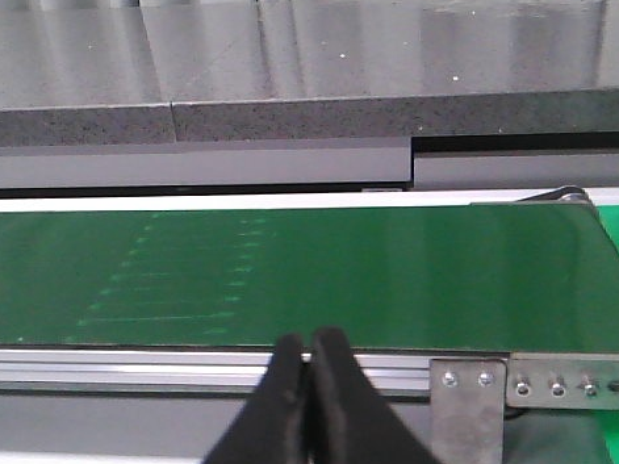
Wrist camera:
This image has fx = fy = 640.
### The surface at (79, 214) — depth in meters? Round it. Digits only.
0.45

### how far is the surface at (507, 376) from the surface at (598, 345) in real life
In meters, please. Round it. Digits only.
0.04

### i need the depth for the surface at (598, 345)
In meters, please. Round it. Digits only.
0.28

### Not the pixel distance, the real one: how far is the surface at (214, 103) from the surface at (79, 214) in meters? Round it. Digits only.
0.18

### Which is at a greater distance from the camera, the surface at (393, 239) or the surface at (297, 105)?
surface at (297, 105)

### what's the real distance the surface at (118, 388) to the surface at (393, 239)
In meters, please. Round it. Digits only.
0.17

